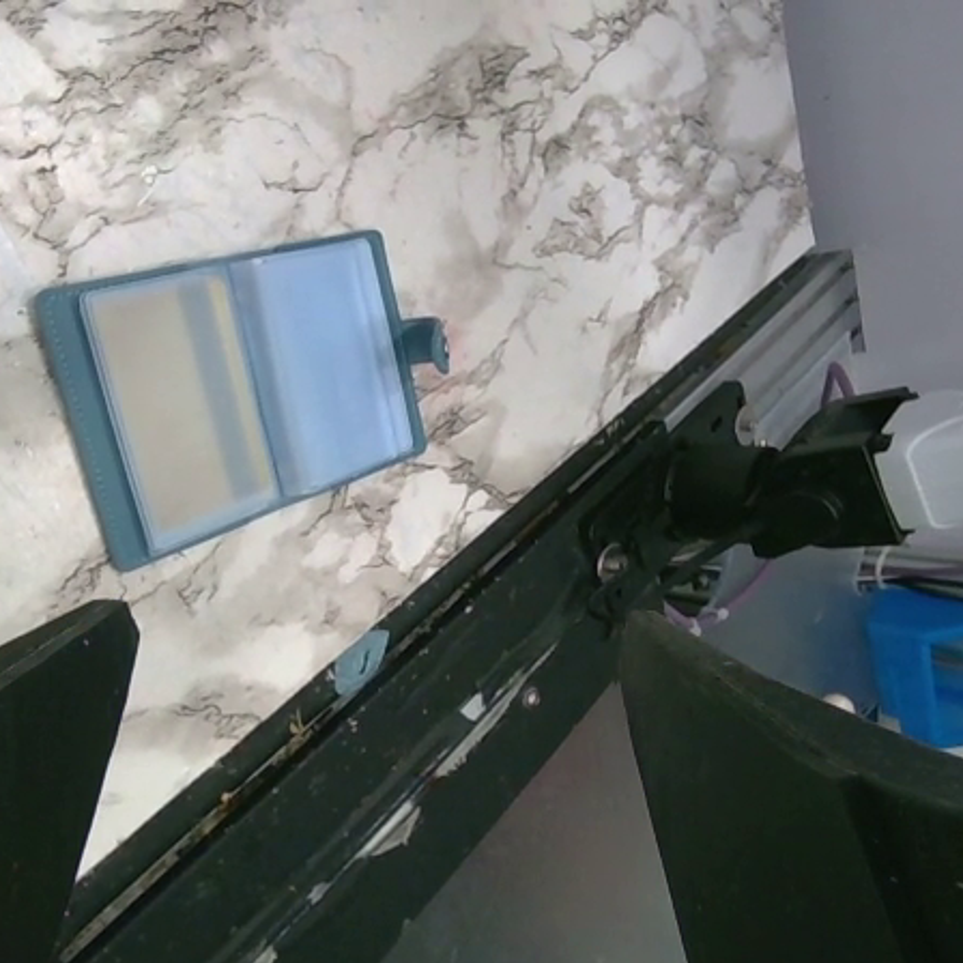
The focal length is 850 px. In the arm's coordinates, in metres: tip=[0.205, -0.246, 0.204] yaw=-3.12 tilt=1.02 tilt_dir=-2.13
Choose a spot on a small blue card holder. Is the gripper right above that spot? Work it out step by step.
Small blue card holder: at (237, 385)
Spot straight below the gripper: (17, 549)
Gap right in the image ≈ 0.081 m
Gap up in the image ≈ 0.059 m
Image right, in the arm's axes = (cos(yaw), sin(yaw)) = (cos(-3.12), sin(-3.12)) = (-1.000, -0.022)
Image up, in the arm's axes = (-sin(yaw), cos(yaw)) = (0.022, -1.000)
Move = gap right · image right + gap up · image up = 0.081 · (-1.000, -0.022) + 0.059 · (0.022, -1.000) = (-0.080, -0.061) m
New position = tip + move = (0.205, -0.246) + (-0.080, -0.061) = (0.125, -0.307) m
Length of the move = √((-0.080)² + (-0.061)²) = 0.101 m
Lined up (within 0.02 m)? 0.101 ≥ 0.02, so no
